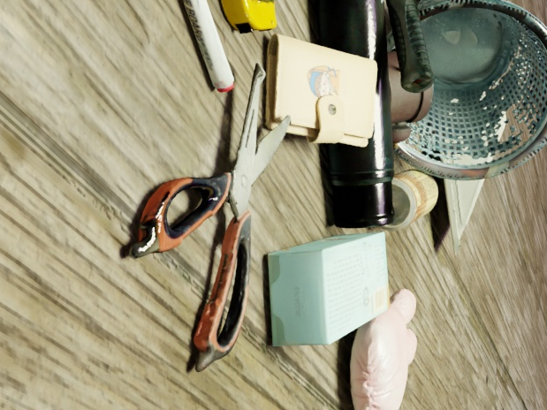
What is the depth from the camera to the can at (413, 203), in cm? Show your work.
Edge pixels: (405, 170), (405, 226)
Actual span across the view ≈ 6.4 cm
Apparent span = 226 - 170 = 56 px
Focal length ≈ 810 px
Distance = focal length * actual span / apparent span = 810 * 6.4 / 56 = 92.6 cm
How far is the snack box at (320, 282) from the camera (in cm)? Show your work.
Edge pixels: (268, 292), (389, 292)
Actual span across the view ≈ 10.7 cm
Apparent span = 389 - 268 = 121 px
Distance = focal length * actual span / apparent span = 810 * 10.7 / 121 = 71.6 cm
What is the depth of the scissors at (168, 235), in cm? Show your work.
Edge pixels: (265, 70), (193, 367)
Actual span across the view ≈ 21.6 cm
Apparent span = sqrt((265 - 193)^2 + (367 - 70)^2) = 306 px
Distance = focal length * actual span / apparent span = 810 * 21.6 / 306 = 57.2 cm
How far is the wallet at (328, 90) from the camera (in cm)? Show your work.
Edge pixels: (319, 45), (319, 143)
Actual span across the view ≈ 8.6 cm
Apparent span = 143 - 45 = 98 px
Distance = focal length * actual span / apparent span = 810 * 8.6 / 98 = 71.1 cm
